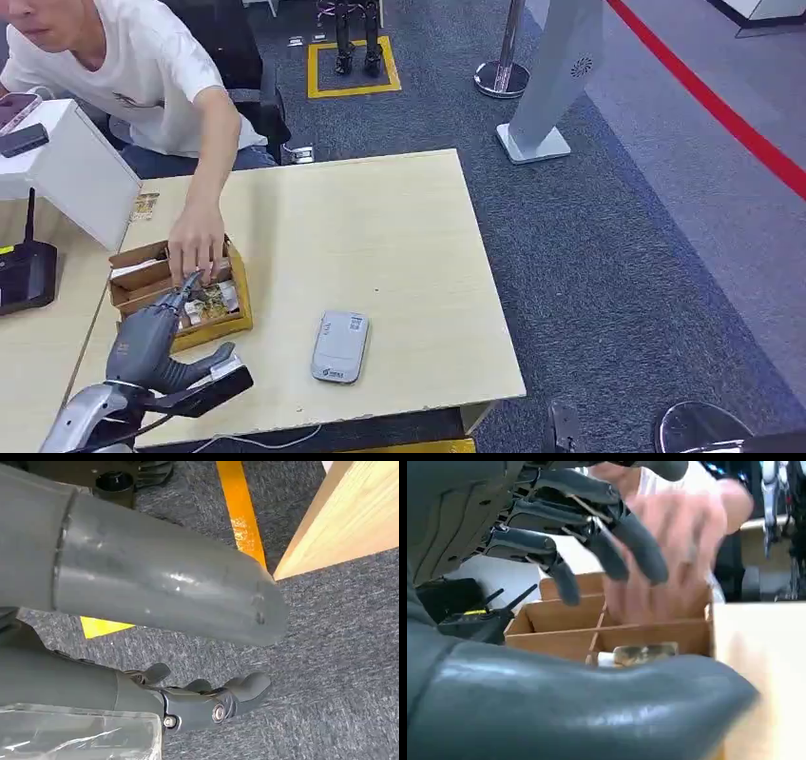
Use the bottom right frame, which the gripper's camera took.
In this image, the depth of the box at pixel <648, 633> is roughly 10.1 in.
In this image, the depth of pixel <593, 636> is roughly 10.3 in.
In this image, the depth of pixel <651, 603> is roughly 10.2 in.
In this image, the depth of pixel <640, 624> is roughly 10.3 in.
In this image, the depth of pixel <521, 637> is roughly 11.3 in.
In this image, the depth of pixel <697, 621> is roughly 9.5 in.
